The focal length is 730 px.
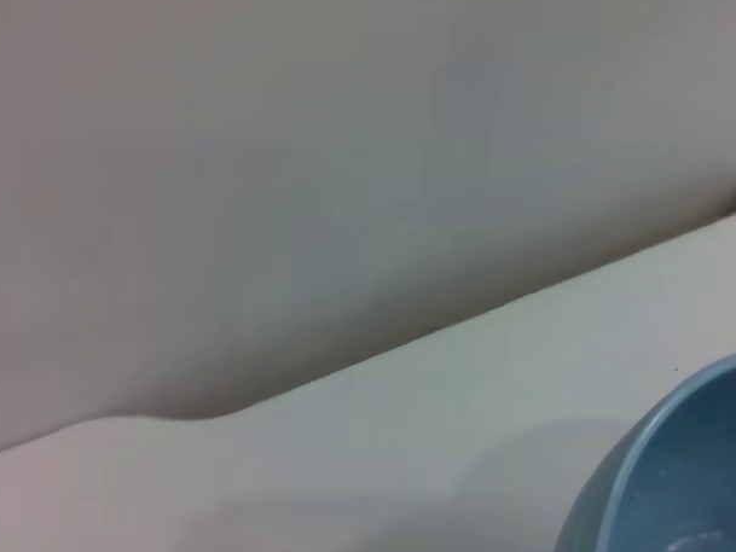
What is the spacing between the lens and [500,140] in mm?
309

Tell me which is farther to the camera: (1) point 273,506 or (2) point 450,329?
(2) point 450,329

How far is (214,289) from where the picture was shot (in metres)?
0.294

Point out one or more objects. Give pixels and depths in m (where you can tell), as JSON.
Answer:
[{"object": "bowl", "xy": [671, 498]}, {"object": "pale wall", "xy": [346, 143], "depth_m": 0.272}]

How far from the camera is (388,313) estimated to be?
0.360m

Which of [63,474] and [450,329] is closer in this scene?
[63,474]

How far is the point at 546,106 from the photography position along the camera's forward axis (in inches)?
12.08

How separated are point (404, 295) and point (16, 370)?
170 millimetres

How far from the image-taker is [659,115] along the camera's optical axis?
1.138 ft

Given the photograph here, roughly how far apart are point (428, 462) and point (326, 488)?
0.143 feet

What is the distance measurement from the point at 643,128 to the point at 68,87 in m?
0.255

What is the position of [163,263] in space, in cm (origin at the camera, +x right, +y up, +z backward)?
(-7.6, 0.4, -27.3)

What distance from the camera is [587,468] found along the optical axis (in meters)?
0.308

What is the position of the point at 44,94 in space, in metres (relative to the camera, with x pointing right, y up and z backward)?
(-0.092, 0.051, -0.210)

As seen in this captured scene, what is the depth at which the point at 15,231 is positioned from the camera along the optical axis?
23.6cm

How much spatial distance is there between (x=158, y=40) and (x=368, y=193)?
0.107 meters

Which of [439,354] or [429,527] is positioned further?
[439,354]

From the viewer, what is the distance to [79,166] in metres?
0.230
